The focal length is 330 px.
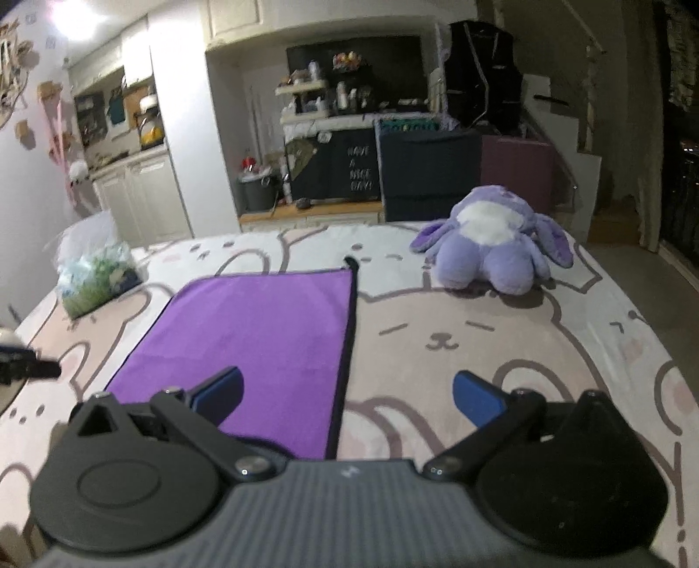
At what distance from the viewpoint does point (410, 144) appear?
102.0cm

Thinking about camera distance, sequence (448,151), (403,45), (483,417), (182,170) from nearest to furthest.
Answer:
(483,417) < (448,151) < (403,45) < (182,170)

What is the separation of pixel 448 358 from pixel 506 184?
164.2 centimetres

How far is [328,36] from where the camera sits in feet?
5.484

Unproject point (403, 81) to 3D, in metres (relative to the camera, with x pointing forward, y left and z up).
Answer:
(1.867, -0.375, 1.484)

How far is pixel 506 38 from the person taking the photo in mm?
1233

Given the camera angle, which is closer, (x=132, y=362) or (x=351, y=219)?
(x=132, y=362)

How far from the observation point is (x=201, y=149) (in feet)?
6.114

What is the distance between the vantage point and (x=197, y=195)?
6.806ft

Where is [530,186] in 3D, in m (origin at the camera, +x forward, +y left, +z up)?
(1.575, -1.034, 0.630)

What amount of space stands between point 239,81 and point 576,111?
2342 millimetres

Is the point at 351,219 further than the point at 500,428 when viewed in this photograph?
Yes

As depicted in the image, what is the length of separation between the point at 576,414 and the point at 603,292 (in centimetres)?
41.9

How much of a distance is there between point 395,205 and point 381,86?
133.9 cm

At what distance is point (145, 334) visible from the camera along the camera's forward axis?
0.390 meters

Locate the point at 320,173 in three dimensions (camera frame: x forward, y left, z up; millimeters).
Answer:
(2018, 191, 810)

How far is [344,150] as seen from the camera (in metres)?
1.907

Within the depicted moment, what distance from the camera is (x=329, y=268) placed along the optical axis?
48.2cm

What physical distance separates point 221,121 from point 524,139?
189.4 centimetres

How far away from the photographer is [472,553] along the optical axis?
34mm

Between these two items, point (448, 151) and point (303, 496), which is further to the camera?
point (448, 151)

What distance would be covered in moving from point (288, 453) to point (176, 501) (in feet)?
0.629

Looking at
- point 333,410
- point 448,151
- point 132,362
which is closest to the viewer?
point 333,410
